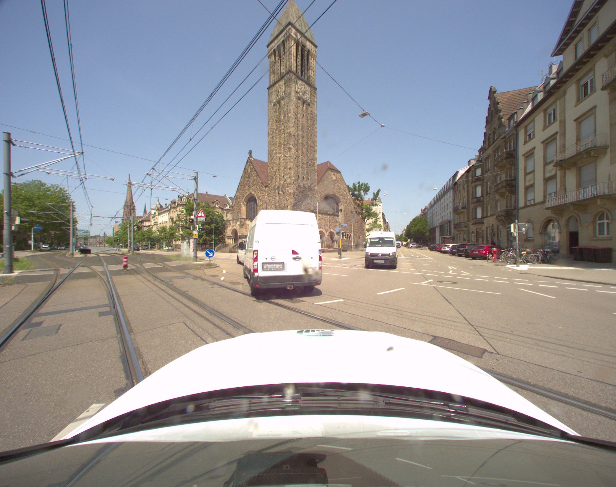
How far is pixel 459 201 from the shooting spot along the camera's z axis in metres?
51.5

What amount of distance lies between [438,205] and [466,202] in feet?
110

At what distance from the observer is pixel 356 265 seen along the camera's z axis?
1730 cm

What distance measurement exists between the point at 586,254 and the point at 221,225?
71.7 m

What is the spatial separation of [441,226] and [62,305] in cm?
7772

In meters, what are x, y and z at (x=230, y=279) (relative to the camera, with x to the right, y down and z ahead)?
(-3.66, 1.63, 10.35)

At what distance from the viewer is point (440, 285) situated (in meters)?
8.58

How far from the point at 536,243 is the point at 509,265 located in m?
12.3

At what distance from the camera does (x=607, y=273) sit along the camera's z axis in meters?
11.5

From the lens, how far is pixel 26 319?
498 cm

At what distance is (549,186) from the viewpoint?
22.5m

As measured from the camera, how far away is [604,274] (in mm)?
11321

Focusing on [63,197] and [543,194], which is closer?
[543,194]

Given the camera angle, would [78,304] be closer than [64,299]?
Yes

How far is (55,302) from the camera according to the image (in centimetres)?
637

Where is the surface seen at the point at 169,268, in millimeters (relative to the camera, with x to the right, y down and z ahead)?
(-9483, 1746, 15304)

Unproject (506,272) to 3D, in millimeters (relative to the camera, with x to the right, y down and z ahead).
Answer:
(11225, 1742, 13344)

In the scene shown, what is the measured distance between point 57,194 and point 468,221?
112823mm

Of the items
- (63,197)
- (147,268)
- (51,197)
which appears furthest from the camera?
(63,197)

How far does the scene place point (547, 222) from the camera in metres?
22.8

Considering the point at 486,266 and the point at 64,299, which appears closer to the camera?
the point at 64,299

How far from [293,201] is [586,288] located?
37.2m

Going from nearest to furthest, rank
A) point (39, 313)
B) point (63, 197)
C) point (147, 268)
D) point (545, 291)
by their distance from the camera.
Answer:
1. point (39, 313)
2. point (545, 291)
3. point (147, 268)
4. point (63, 197)
